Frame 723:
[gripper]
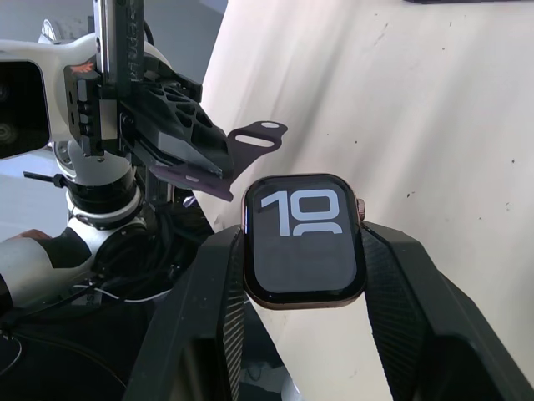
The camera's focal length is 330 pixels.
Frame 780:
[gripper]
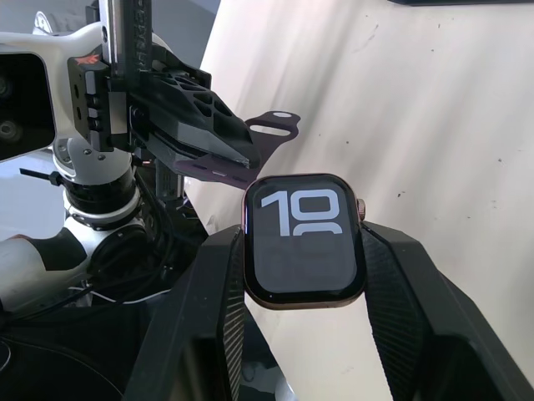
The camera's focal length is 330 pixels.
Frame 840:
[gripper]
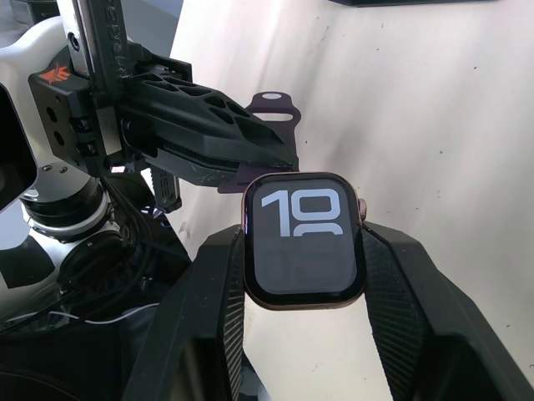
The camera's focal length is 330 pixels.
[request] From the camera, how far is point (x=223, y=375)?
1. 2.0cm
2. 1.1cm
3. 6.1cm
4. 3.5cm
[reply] 3.
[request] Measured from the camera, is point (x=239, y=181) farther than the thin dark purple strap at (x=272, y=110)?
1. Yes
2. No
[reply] 2.
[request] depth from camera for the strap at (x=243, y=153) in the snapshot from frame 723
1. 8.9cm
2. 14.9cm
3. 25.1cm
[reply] 2.
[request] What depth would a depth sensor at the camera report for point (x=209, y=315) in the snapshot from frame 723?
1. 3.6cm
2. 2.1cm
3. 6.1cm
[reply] 3.
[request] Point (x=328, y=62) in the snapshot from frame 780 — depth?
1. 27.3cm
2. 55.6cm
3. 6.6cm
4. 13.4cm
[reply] 1.
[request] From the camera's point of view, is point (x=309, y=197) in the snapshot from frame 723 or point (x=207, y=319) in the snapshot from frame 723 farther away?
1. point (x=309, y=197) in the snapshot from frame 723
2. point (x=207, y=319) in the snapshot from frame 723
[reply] 1.
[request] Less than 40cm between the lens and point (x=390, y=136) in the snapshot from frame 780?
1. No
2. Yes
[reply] 2.
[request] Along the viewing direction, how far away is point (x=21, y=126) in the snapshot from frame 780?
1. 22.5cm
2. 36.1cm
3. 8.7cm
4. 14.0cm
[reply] 4.
